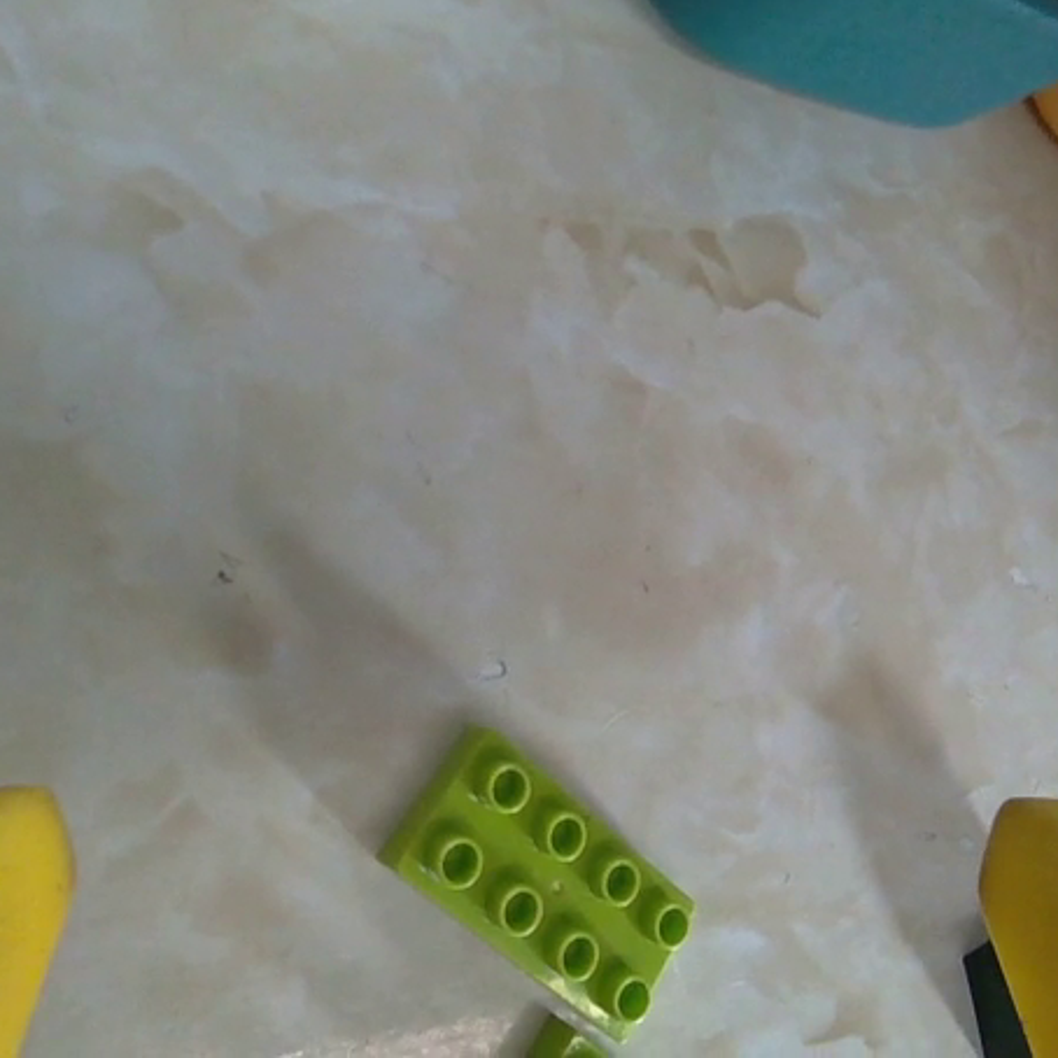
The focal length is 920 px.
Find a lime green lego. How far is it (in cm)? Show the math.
Pixel: (495, 842)
Endpoints: (498, 948), (597, 818)
Size in pixels = √((597 − 498)² + (948 − 818)²) = 163 px
Real size ≈ 3.1 cm
Distance from the camera = focal length × real size ÷ size in pixels = 920 × 3.1 ÷ 163 = 17.5 cm
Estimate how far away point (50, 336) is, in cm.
15.7
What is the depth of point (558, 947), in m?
0.172
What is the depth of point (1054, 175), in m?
0.311
